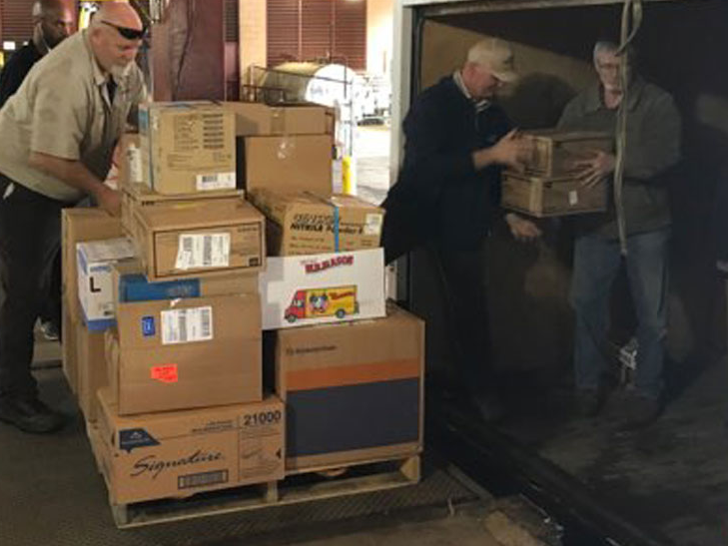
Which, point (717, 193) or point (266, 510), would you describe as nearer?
point (266, 510)

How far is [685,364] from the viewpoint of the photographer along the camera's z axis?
4.78 metres

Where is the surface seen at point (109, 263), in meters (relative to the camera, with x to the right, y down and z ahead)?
(-0.82, -0.03, 3.32)

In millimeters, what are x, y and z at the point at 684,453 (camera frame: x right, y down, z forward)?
(1159, 655, 3870)

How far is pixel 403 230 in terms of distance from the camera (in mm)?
3830

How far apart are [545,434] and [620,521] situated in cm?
94

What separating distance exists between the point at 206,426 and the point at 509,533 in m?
0.94

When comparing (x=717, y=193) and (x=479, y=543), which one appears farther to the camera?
(x=717, y=193)

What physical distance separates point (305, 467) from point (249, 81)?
17307 millimetres

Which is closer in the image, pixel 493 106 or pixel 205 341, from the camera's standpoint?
pixel 205 341

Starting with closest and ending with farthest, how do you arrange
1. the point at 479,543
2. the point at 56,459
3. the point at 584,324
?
1. the point at 479,543
2. the point at 56,459
3. the point at 584,324

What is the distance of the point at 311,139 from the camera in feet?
11.3

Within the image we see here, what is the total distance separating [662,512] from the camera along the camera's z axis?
3404 millimetres

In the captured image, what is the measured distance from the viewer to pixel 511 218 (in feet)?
13.6

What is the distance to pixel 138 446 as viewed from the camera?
3001mm

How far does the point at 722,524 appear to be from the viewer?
3318 mm

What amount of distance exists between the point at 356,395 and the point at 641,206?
4.77ft

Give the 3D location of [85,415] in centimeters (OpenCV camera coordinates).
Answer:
(-99, 51, 366)

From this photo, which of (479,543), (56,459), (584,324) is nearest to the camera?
(479,543)

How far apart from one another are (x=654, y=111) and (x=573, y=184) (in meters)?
0.45

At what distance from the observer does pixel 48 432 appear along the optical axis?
150 inches

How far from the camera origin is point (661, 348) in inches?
166

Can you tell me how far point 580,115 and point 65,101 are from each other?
1.96 metres
